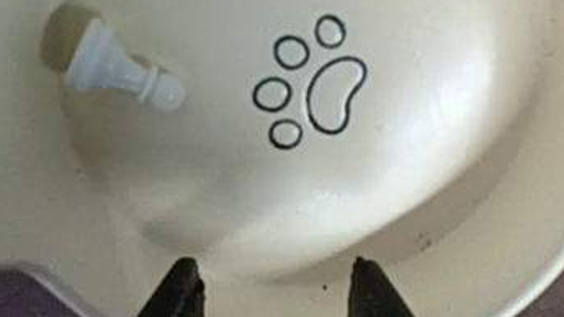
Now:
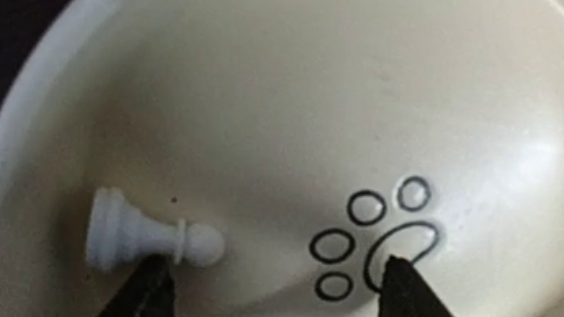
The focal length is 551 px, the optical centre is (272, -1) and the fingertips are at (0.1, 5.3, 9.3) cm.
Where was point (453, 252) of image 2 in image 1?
[384, 83]
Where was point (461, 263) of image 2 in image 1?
[396, 94]
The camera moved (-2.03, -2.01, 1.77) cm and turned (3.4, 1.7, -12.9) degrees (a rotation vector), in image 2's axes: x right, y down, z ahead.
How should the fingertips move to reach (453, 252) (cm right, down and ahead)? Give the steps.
In image 1: (384, 83)
Lens distortion: too large to triangulate
Depth: about 9.6 cm
Right of the camera: about 3.5 cm
Down from the camera: about 4.9 cm
Offset = (right, down, depth) - fingertips = (3.5, 4.9, 9.6) - (0.1, 5.3, 9.3) = (3.4, -0.4, 0.3) cm
Would closing now pinch that exact spot? maybe
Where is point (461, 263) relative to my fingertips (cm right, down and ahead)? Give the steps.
In image 1: (396, 94)
Lens distortion: too large to triangulate
Depth: about 9.6 cm
Right of the camera: about 3.7 cm
Down from the camera: about 5.2 cm
Offset = (right, down, depth) - fingertips = (3.7, 5.2, 9.6) - (0.1, 5.3, 9.3) = (3.6, -0.1, 0.3) cm
Would closing now pinch that exact spot? maybe
